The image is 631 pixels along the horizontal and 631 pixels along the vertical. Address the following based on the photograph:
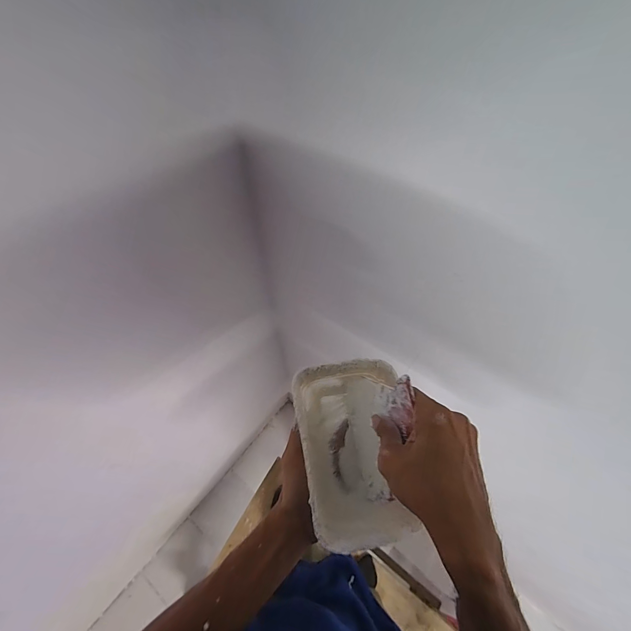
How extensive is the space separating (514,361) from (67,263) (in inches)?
84.04

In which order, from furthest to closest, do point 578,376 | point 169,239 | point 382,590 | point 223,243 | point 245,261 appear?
point 578,376 > point 382,590 > point 245,261 > point 223,243 > point 169,239

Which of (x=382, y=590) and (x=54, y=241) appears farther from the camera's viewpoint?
(x=382, y=590)

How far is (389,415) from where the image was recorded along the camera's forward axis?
307 mm

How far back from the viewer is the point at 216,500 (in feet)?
5.442

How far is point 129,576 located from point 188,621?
1622 mm

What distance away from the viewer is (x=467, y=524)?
219mm

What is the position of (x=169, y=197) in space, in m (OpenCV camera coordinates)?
(-0.191, -0.154, 0.418)

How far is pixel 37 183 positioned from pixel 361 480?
40.5cm

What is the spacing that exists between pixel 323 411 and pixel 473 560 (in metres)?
0.190

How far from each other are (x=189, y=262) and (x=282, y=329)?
490mm

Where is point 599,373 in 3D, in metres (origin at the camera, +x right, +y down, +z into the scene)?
(1.330, 0.273, 1.497)

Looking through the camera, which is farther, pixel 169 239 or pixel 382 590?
pixel 382 590

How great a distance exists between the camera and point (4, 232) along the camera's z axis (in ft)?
0.795

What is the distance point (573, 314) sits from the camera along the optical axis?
1.669 meters

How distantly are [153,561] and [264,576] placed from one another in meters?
1.627

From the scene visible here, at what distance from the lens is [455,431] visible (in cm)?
24.8

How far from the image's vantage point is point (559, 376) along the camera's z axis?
5.562ft

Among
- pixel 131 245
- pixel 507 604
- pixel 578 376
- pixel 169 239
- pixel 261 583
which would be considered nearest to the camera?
pixel 507 604

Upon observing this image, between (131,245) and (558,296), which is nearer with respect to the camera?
(131,245)

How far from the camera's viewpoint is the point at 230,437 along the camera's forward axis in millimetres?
1245

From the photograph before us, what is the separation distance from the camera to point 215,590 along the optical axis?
31.1cm

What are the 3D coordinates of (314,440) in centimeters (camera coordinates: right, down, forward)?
(-0.1, 14.0, 35.8)
